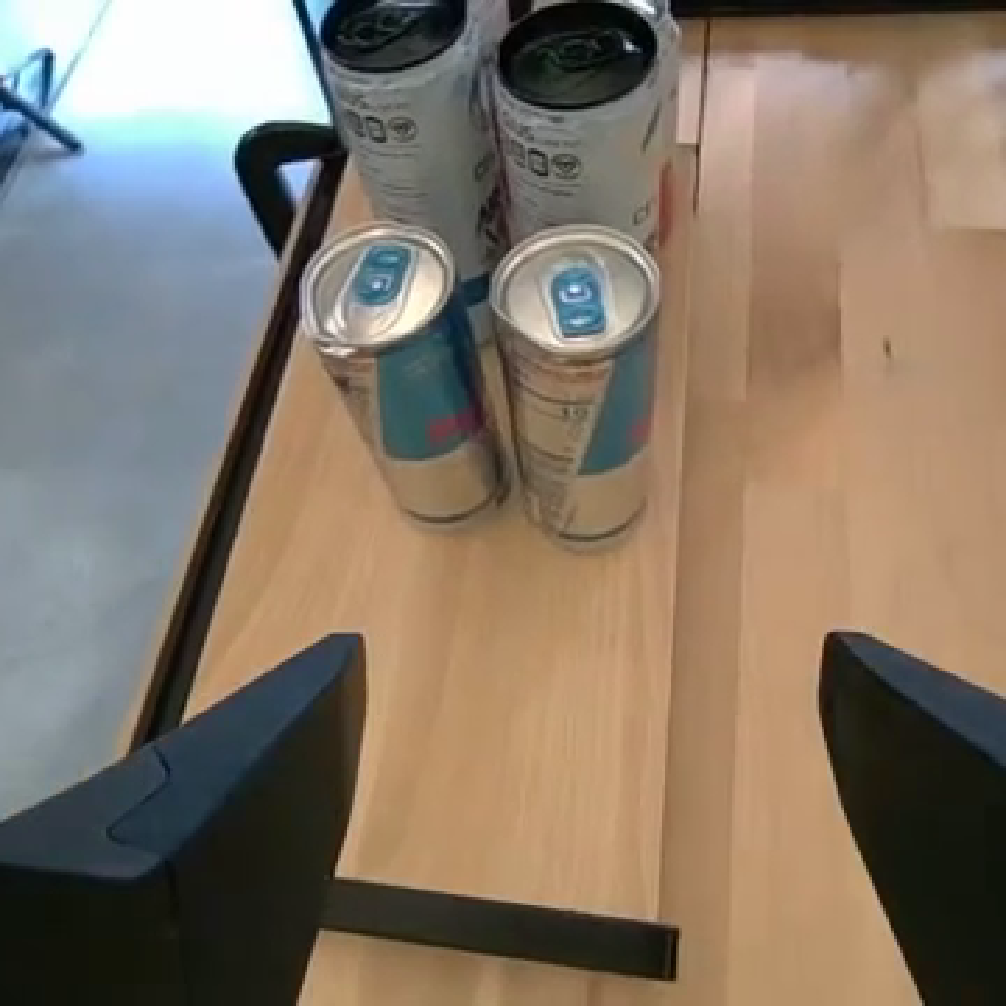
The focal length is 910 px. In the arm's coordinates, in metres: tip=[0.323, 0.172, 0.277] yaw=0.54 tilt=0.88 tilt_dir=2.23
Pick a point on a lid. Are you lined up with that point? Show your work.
Lid: pixel (577, 54)
Where the gripper would land if it went straight down: (631, 909)
Offset right in the picture ≈ 0.005 m (as if seen from straight overhead; perspective puts the point's pixel left of the landing spot)
Offset up in the picture ≈ 0.247 m
Picture right, in the arm's axes = (cos(yaw), sin(yaw)) = (cos(0.54), sin(0.54)) = (0.858, 0.514)
Picture up, in the arm's axes = (-sin(yaw), cos(yaw)) = (-0.514, 0.858)
Move = offset right × picture right + offset up × picture up = 0.005 × (0.858, 0.514) + 0.247 × (-0.514, 0.858) = (-0.123, 0.214) m
New position = tip + move = (0.323, 0.172) + (-0.123, 0.214) = (0.200, 0.386) m
Length of the move = √((-0.123)² + 0.214²) = 0.247 m
Lined up (within 0.02 m)? 0.247 ≥ 0.02, so no
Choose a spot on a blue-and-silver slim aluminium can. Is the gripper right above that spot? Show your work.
Blue-and-silver slim aluminium can: pixel (384, 319)
Where the gripper would land if it went straight down: (631, 909)
Offset right in the picture ≈ -0.063 m
Offset up in the picture ≈ 0.159 m
Picture right, in the arm's axes = (cos(yaw), sin(yaw)) = (cos(0.54), sin(0.54)) = (0.858, 0.514)
Picture up, in the arm's axes = (-sin(yaw), cos(yaw)) = (-0.514, 0.858)
Move = offset right × picture right + offset up × picture up = -0.063 × (0.858, 0.514) + 0.159 × (-0.514, 0.858) = (-0.136, 0.104) m
New position = tip + move = (0.323, 0.172) + (-0.136, 0.104) = (0.187, 0.276) m
Length of the move = √((-0.136)² + 0.104²) = 0.171 m
Lined up (within 0.02 m)? 0.171 ≥ 0.02, so no
